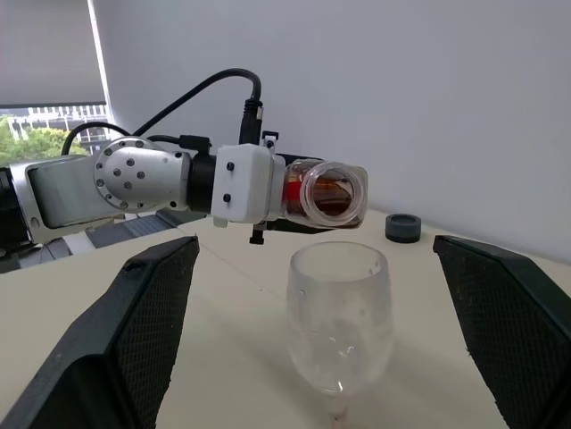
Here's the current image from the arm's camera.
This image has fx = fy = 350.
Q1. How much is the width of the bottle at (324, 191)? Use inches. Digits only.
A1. 2.2

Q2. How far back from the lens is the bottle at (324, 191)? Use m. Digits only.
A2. 0.227

